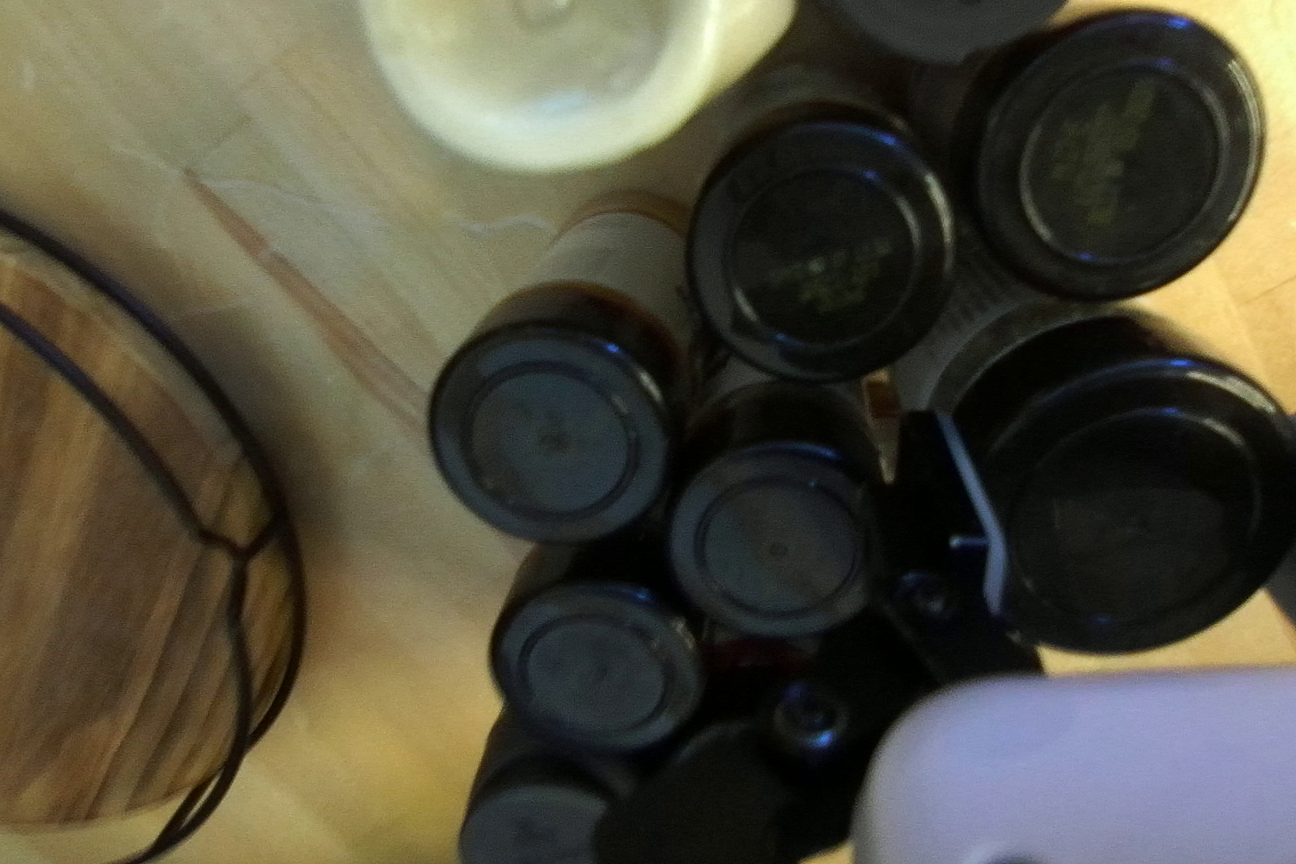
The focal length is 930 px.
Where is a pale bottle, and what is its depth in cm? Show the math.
Position in the image: (577, 20)
Endpoints: (367, 38), (779, 38)
Size in pixels = 779 - 367 = 412 px
Actual size: about 5.0 cm
Distance = focal length * actual size / size in pixels = 930 * 5.0 / 412 = 11.3 cm
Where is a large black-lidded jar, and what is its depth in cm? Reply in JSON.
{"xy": [1135, 500], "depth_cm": 14.8}
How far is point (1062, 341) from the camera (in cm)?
15.5
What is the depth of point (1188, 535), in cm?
14.9
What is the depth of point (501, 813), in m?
0.197
